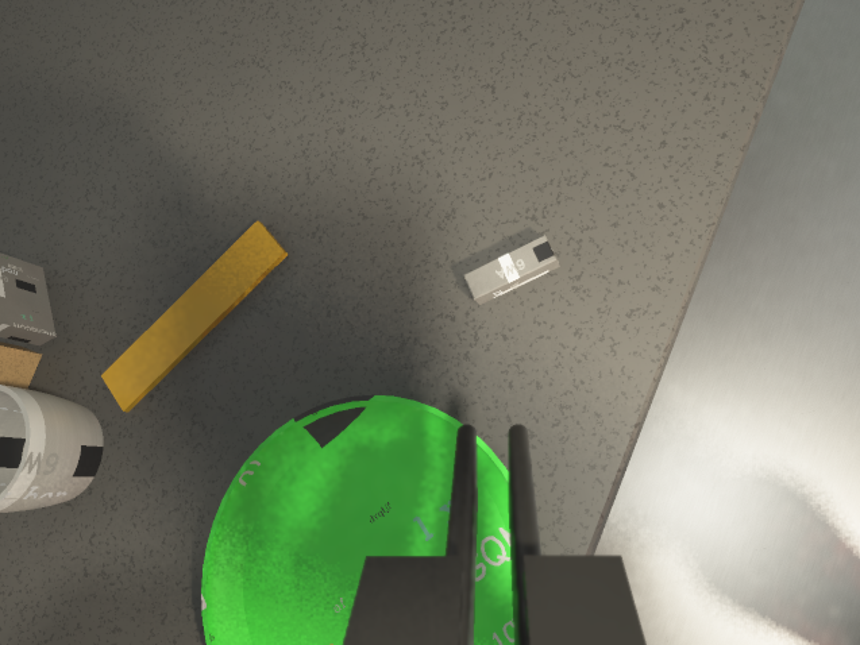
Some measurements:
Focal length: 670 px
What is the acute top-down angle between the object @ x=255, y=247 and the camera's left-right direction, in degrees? 41°
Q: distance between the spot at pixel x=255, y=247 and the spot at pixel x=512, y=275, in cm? 18 cm
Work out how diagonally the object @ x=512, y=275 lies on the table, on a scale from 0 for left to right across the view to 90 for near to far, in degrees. 21°
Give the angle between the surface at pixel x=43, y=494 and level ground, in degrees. 86°
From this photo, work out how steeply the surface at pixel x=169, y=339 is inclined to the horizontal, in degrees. 0°
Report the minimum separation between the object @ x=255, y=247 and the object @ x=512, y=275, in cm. 13 cm
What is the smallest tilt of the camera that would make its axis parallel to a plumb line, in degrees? 24°
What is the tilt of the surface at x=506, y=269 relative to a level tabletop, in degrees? 0°
